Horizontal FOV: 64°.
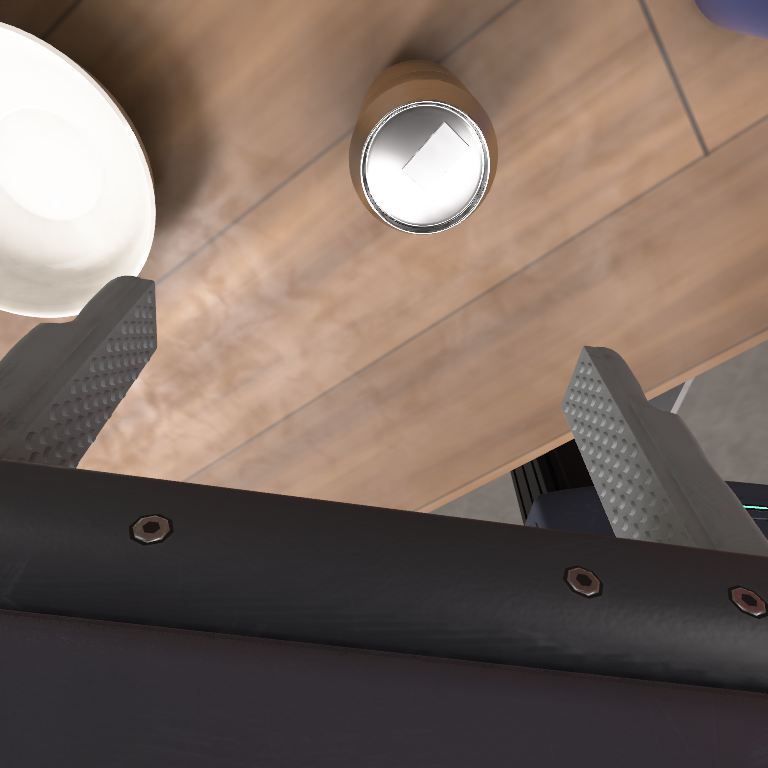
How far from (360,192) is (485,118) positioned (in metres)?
0.057

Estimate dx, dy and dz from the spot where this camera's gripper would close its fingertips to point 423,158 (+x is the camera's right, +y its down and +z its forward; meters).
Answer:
(0.019, -0.078, 0.077)

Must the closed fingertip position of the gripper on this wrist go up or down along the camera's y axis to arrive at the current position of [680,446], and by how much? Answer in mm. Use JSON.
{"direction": "down", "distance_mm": 23}

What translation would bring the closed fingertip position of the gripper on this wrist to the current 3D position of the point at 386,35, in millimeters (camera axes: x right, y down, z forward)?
(5, -172, 158)

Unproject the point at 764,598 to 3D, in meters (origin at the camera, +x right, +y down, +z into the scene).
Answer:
(0.047, 0.026, 0.075)

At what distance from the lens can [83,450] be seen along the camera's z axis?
0.124 m

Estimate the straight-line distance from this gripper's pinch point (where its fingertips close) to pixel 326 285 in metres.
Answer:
0.241

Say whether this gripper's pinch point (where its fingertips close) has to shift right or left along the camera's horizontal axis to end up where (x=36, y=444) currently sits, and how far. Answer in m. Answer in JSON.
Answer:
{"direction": "left", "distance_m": 0.054}

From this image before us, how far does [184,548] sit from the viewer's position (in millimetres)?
68

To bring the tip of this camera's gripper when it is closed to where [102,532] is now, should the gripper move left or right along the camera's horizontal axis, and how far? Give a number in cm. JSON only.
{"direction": "left", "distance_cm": 2.7}

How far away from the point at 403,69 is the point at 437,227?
84 mm

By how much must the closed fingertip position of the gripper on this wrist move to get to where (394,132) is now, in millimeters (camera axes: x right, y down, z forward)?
(8, -87, 73)

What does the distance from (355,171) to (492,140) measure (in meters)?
0.056

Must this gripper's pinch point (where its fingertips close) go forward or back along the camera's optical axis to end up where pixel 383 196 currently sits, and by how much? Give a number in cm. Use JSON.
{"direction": "forward", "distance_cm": 8.6}

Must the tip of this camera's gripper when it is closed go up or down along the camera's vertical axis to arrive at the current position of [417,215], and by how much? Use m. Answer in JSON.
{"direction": "up", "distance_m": 0.059}

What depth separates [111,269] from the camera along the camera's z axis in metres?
0.362

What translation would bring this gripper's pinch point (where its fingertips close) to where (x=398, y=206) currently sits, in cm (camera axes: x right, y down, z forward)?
(1.0, -6.3, 8.8)

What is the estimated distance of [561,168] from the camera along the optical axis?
14.02 inches

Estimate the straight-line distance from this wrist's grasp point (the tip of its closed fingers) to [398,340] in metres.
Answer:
0.254

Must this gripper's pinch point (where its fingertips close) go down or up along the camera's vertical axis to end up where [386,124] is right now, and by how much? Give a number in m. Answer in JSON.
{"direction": "up", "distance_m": 0.089}
